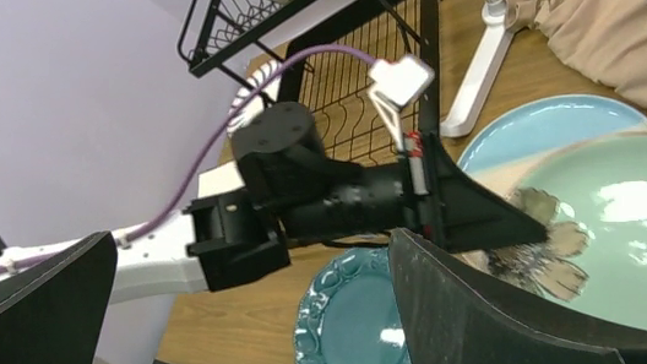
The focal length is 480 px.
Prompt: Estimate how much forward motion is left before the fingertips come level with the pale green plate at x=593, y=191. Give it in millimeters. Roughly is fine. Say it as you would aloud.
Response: one hundred thirty-nine millimetres

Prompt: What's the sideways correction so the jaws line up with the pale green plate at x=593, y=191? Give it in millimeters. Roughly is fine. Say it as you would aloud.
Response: right: two hundred forty-nine millimetres

